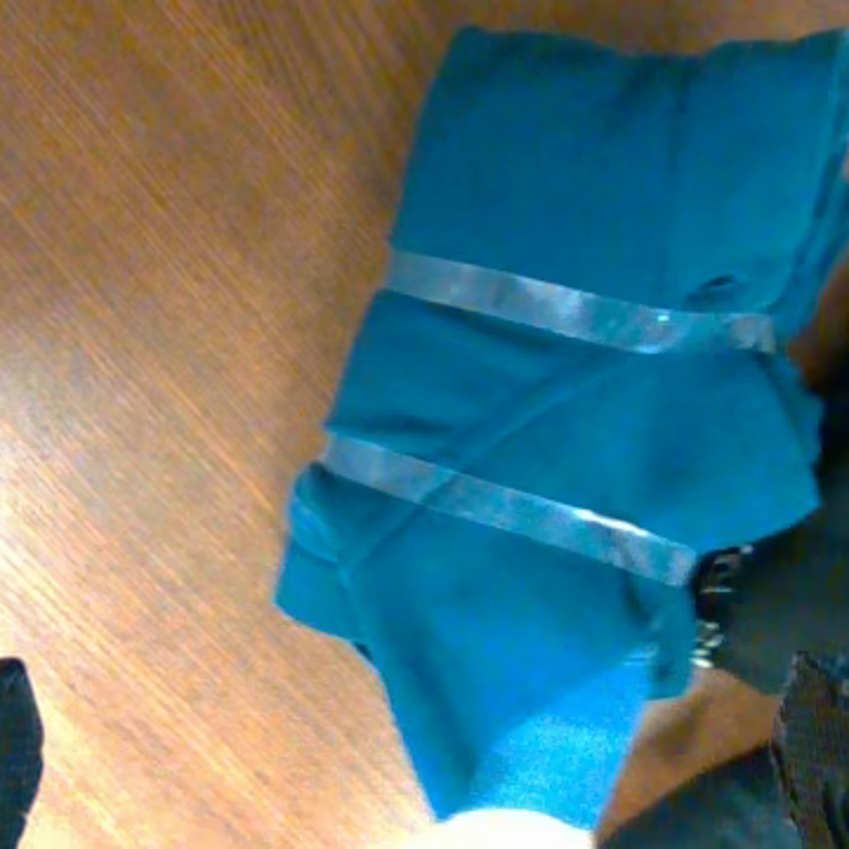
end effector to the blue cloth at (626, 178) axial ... 5.2 inches
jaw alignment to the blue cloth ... 2.1 inches right; 1.7 inches up
